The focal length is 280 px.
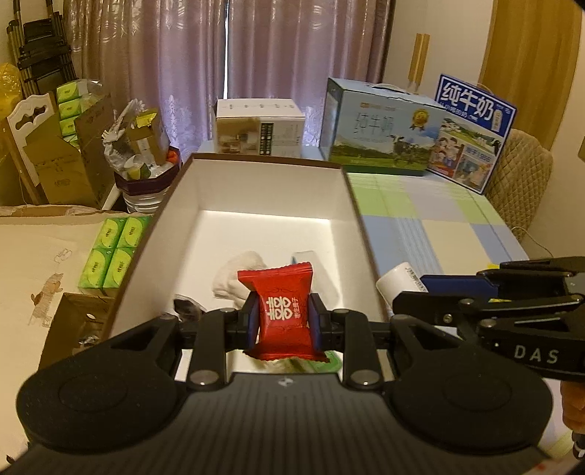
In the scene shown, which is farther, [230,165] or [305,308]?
[230,165]

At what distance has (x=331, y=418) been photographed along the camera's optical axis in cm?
4.8

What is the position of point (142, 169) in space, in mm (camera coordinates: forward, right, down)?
(908, -567, -258)

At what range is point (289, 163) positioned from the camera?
41.9 cm

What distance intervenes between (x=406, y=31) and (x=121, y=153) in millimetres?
1343

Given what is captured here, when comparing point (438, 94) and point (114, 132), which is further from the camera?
point (114, 132)

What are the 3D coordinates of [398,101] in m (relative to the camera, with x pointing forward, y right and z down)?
(0.513, 0.232, -0.294)

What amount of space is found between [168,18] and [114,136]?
78.1 cm

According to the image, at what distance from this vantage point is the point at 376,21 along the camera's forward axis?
3.396 ft

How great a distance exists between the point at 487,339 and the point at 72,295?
0.689 meters

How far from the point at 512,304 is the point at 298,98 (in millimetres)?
1551

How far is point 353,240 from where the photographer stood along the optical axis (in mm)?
343

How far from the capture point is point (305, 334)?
13.2 centimetres

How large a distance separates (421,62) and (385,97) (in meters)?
0.601

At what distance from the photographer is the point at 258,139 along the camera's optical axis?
1.740ft

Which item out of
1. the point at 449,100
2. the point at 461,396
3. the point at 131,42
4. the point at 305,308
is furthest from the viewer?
the point at 131,42

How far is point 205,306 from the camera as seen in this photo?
1.122 feet

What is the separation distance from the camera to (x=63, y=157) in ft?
2.329

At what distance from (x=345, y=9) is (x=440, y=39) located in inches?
24.23

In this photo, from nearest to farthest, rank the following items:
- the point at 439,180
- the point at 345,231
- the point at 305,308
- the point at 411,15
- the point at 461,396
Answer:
the point at 461,396
the point at 305,308
the point at 345,231
the point at 439,180
the point at 411,15

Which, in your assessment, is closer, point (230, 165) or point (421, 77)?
point (230, 165)

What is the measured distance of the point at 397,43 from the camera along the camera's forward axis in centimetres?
102.3

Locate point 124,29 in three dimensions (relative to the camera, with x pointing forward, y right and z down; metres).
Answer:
(0.957, -0.924, -1.146)
